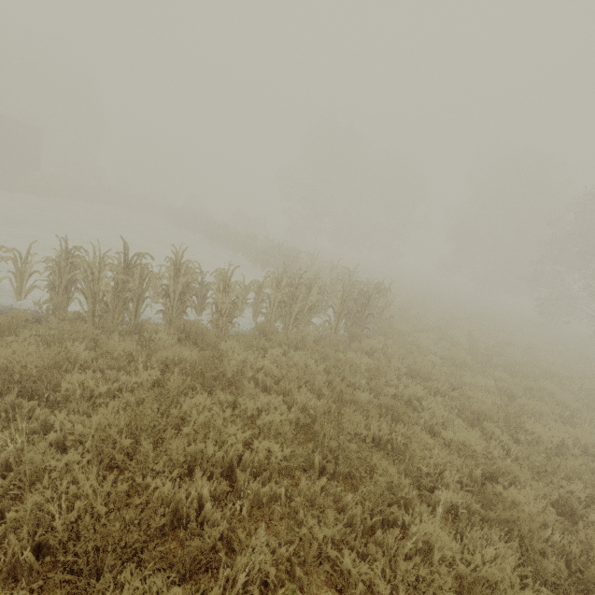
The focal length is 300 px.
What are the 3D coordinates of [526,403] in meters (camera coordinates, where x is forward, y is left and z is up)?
(7.12, -5.44, -2.50)

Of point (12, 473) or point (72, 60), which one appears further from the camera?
point (72, 60)

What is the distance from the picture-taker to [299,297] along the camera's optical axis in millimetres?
8813

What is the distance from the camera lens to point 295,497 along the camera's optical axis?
350 cm

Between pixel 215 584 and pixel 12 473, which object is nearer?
pixel 215 584

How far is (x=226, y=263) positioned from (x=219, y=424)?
50.6 ft

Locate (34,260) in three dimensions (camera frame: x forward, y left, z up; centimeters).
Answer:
(1092, 964, 137)

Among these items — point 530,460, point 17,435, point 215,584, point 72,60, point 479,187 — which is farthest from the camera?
point 72,60

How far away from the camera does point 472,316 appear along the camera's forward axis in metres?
19.1

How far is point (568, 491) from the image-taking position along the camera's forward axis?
4.76m

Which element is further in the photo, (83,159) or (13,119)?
(83,159)

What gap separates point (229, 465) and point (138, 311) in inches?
176

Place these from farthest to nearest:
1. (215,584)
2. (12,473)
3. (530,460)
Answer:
(530,460)
(12,473)
(215,584)

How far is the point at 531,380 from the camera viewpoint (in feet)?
29.3

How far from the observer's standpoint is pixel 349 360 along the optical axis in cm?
699

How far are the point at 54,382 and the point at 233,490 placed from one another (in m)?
2.90

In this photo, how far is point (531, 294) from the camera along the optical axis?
112ft

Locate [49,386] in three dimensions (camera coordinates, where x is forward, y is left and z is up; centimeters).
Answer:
(420, 348, -125)

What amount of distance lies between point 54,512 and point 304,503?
2.40 metres
